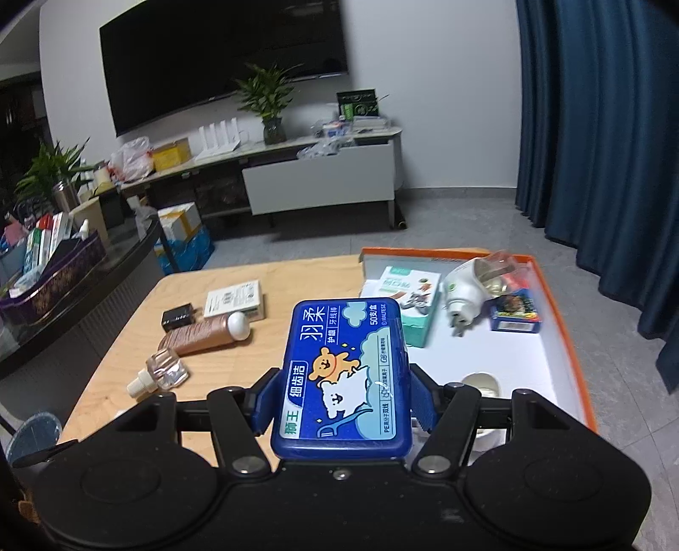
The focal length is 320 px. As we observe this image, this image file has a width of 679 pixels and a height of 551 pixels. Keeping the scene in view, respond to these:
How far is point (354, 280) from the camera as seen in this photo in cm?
44.2

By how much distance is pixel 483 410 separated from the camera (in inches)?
3.29

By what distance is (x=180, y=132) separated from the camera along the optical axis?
144.2 centimetres

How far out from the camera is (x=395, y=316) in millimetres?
145

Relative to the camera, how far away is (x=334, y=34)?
3.681 feet

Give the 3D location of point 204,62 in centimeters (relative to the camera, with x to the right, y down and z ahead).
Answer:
(-70.5, -120.4, 117.3)

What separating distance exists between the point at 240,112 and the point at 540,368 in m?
1.69

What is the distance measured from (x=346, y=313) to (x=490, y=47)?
5.757 ft

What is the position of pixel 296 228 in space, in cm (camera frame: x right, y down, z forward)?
(-22.8, -34.3, 154.6)

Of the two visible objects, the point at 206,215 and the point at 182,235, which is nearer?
the point at 182,235

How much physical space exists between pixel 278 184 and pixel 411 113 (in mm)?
811

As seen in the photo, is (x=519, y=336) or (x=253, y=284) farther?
(x=253, y=284)

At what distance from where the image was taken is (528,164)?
4.249 ft

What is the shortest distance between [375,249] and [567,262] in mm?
1138

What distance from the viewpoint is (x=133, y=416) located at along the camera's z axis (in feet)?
0.21

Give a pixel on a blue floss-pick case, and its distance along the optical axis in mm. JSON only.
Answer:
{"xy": [343, 377], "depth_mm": 123}

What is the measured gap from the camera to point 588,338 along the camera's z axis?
0.76 meters
